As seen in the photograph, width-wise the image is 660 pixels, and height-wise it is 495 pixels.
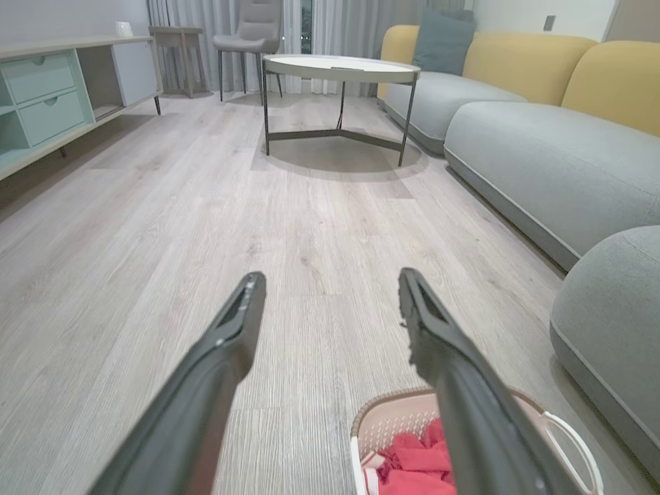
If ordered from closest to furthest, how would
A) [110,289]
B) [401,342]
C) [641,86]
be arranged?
[401,342] → [110,289] → [641,86]

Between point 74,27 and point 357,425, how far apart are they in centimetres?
298.1

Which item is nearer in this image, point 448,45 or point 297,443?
point 297,443

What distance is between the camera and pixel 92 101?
1.825 metres

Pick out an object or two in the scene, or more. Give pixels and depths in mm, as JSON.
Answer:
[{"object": "round table", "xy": [343, 69], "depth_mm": 1555}]

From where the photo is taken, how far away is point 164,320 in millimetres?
813

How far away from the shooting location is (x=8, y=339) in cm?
75.0

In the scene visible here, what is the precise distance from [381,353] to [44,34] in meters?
2.558

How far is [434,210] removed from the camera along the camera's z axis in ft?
4.442

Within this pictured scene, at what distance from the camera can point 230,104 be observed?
2874mm

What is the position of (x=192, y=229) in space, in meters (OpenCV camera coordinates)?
(-0.470, -0.062, 1.152)

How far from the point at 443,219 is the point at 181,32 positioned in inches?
120.00

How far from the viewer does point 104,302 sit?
85.4 centimetres

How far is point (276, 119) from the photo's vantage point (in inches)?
99.71

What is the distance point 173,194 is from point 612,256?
4.642ft

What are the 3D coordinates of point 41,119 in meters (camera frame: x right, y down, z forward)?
(-1.114, -0.492, 1.261)

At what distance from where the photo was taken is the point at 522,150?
115.8 cm
